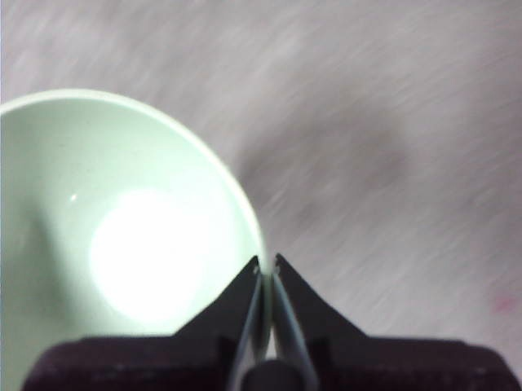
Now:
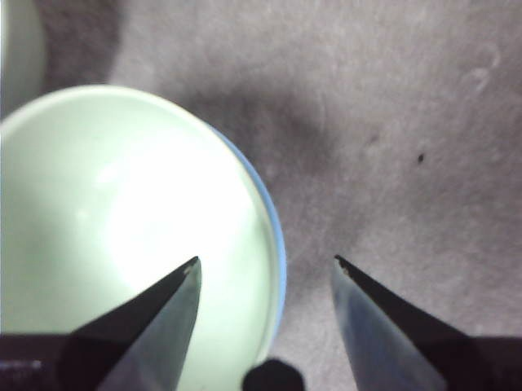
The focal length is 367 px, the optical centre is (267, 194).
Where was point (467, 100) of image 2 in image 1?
[275, 214]
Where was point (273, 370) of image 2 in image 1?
on the gripper
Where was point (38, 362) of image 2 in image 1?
on the gripper
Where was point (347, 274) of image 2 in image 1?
on the gripper
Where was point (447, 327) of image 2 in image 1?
on the gripper
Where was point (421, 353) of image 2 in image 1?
on the gripper
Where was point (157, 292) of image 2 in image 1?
on the gripper
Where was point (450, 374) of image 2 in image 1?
on the gripper
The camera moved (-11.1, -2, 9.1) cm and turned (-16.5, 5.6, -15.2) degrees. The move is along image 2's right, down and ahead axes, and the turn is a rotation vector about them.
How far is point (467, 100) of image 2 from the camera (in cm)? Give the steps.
In image 1: (275, 214)
Lens distortion: small
With the camera's turn undone = (275, 214) rotated by (16.5, -5.6, 15.2) degrees = (248, 104)
Disparity in x = 248 - 467 = -219 px
Pixels from centre = 248 - 267 = -19 px
Depth = (focal length · move right - pixels from centre · move ahead) / disparity = (367 · (-11.1) - (-19) · 9.1) / (-219) = (-4073.7 - (-172.9)) / (-219) = -3900.8 / (-219) = 17.8 cm
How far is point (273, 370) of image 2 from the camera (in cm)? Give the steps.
In image 1: it moves with the camera, so can't triangulate
Depth by eye ≈ 7.2 cm
